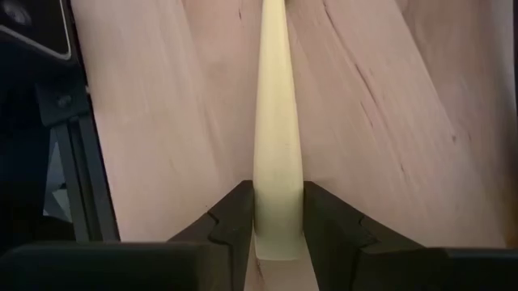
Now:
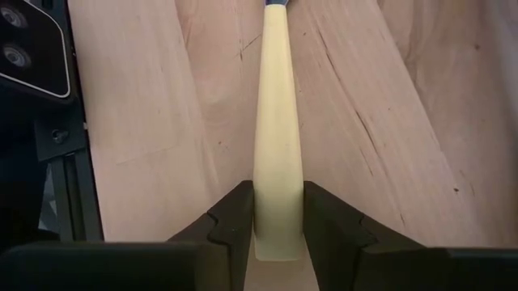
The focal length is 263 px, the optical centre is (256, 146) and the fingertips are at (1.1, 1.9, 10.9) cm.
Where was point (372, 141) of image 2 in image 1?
[372, 93]
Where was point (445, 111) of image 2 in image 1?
[443, 62]
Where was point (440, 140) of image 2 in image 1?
[438, 89]
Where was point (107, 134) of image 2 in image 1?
[109, 101]
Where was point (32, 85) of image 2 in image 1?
[34, 43]
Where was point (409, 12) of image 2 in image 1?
out of view
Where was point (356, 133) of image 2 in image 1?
[356, 87]
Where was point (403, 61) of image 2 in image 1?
[401, 13]
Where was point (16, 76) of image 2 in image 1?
[19, 31]
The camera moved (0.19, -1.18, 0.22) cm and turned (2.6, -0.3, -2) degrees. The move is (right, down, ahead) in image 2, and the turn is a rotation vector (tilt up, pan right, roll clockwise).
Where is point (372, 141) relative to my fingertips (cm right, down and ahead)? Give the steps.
In image 1: (372, 93)
Lens distortion: small
With the camera's turn undone = (372, 93) rotated by (-2.6, 0.3, 2) degrees = (374, 109)
Shift in y = 109 - 141 = -32 px
Pixels from centre = 109 - 146 = -37 px
Depth = (focal length × move down - pixels from centre × move ahead) / shift = (263 × (-1.18) - (-37) × 0.22) / (-32) = (-310.34 - (-8.14)) / (-32) = -302.2 / (-32) = 9.4 cm
Right of the camera = (x - centre x) × depth / focal length = (372 - 256) × 9.4 / 263 = 4.1 cm
Down from the camera = (y - centre y) × depth / focal length = (141 - 146) × 9.4 / 263 = -0.2 cm
From the fingertips = (right, down, depth) - fingertips = (4.1, -0.2, 9.4) - (1.1, 1.9, 10.9) = (3.0, -2.1, -1.5) cm
Between the fingers? no
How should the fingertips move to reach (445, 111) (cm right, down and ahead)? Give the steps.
In image 1: (443, 62)
Lens distortion: small
With the camera's turn undone = (443, 62) rotated by (-2.6, 0.3, 2) degrees = (445, 81)
Shift in y = 81 - 111 = -30 px
Pixels from centre = 81 - 146 = -65 px
Depth = (focal length × move down - pixels from centre × move ahead) / shift = (263 × (-1.18) - (-65) × 0.22) / (-30) = (-310.34 - (-14.3)) / (-30) = -296.04 / (-30) = 9.9 cm
Right of the camera = (x - centre x) × depth / focal length = (445 - 256) × 9.9 / 263 = 7.1 cm
Down from the camera = (y - centre y) × depth / focal length = (111 - 146) × 9.9 / 263 = -1.3 cm
From the fingertips = (right, down, depth) - fingertips = (7.1, -1.3, 9.9) - (1.1, 1.9, 10.9) = (6.0, -3.2, -1.0) cm
Between the fingers? no
